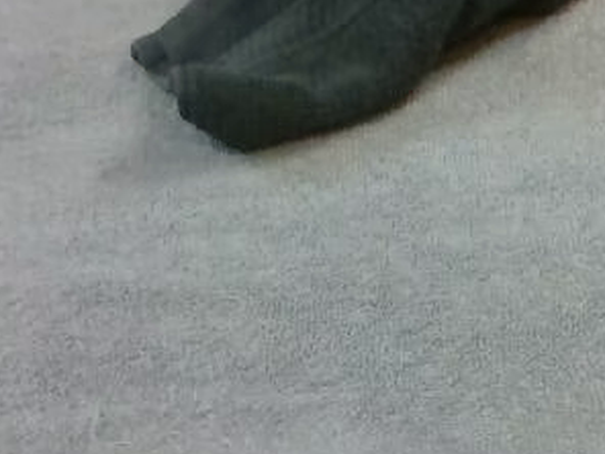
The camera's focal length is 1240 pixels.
how about pixel (x=172, y=127), is it farther than 95 cm from the camera
No.
how about pixel (x=31, y=129), is it farther than 30 cm from the camera
Yes.
how about pixel (x=358, y=37), is it farther than 37 cm from the camera
Yes.
how about pixel (x=52, y=174), is it farther than 40 cm from the camera
Yes.
how about pixel (x=393, y=371), is it farther than 22 cm from the camera
Yes.
how about pixel (x=446, y=446), is it farther than 28 cm from the camera
Yes.
Find out if pixel (x=595, y=303) is farther than 23 cm from the camera
Yes.
What's the 3D distance pixel (x=172, y=127) to pixel (x=595, y=303)? Answer in a sentence.
That's roughly 21.4 cm.
